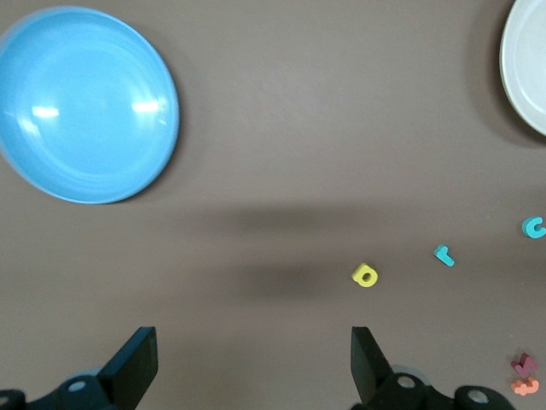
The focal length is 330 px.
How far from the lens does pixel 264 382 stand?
0.427m

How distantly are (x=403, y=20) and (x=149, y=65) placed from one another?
275 millimetres

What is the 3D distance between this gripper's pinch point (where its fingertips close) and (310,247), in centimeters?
23.7

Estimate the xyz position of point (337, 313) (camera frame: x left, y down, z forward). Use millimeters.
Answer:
(-77, 131, 410)

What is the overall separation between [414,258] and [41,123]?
455 mm

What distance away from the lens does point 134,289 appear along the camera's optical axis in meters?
0.405

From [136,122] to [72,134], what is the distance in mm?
74

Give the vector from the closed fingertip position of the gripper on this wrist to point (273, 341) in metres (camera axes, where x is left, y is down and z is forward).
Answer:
(-0.008, 0.105, 0.252)

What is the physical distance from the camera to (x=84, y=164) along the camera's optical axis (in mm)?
372

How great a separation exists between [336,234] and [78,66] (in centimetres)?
34.2

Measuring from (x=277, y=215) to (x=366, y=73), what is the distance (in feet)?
0.609

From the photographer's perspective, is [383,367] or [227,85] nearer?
[383,367]

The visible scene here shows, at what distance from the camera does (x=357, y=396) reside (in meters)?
0.431

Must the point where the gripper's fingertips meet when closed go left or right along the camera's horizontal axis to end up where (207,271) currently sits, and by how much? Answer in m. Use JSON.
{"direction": "left", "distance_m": 0.072}

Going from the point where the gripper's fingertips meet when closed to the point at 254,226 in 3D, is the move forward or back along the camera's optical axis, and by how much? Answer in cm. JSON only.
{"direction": "forward", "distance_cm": 22.7}

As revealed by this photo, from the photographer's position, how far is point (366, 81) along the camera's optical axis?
362 mm

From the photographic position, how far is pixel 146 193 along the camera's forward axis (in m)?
0.385

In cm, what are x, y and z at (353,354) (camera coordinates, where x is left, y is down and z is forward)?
(-3.4, 6.5, 14.6)

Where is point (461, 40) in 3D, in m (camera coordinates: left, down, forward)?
(-0.201, -0.182, 0.354)

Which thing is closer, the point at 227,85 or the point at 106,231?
the point at 227,85

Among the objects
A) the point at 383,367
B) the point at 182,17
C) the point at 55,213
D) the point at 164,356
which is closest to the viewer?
the point at 383,367

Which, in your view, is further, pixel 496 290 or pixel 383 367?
pixel 496 290

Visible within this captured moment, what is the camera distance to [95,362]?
423 millimetres

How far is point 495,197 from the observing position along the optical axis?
383 millimetres

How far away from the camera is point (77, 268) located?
0.401 metres

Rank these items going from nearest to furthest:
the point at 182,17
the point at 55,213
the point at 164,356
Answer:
the point at 182,17 → the point at 55,213 → the point at 164,356

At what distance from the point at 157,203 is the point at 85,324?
184 mm
